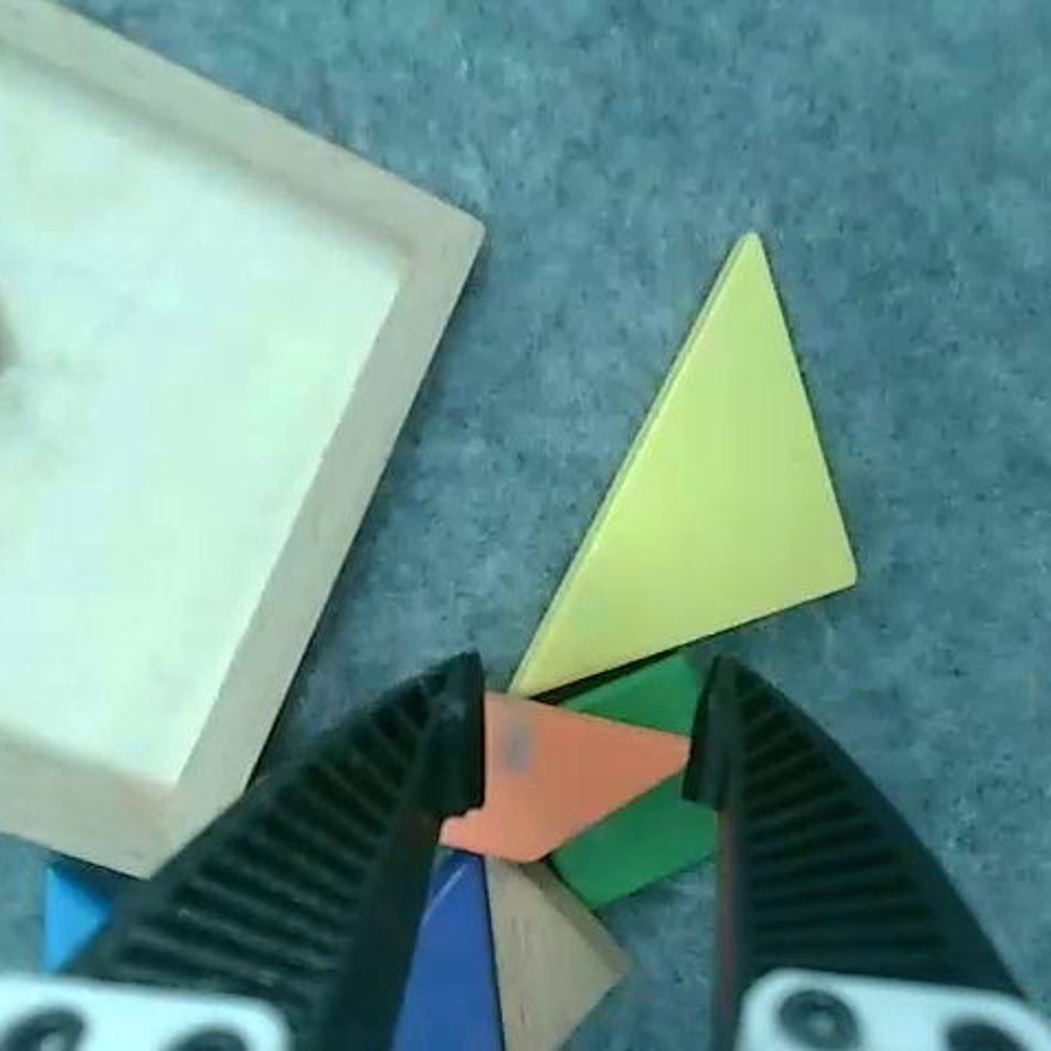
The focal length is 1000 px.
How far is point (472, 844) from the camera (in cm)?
17.0
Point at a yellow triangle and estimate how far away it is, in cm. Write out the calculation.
Location: (717, 534)
Opposite edges: (627, 459), (853, 575)
Apparent size = sqrt((853 - 627)**2 + (575 - 459)**2) = 254 px
Real size ~ 4.9 cm
Distance from the camera = focal length * real size / apparent size = 1000 * 4.9 / 254 = 19.3 cm
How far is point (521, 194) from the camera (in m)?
0.182
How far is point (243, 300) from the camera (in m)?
0.171
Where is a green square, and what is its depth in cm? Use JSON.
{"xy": [657, 836], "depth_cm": 18.1}
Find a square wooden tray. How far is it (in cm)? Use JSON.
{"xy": [89, 540], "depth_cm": 16.5}
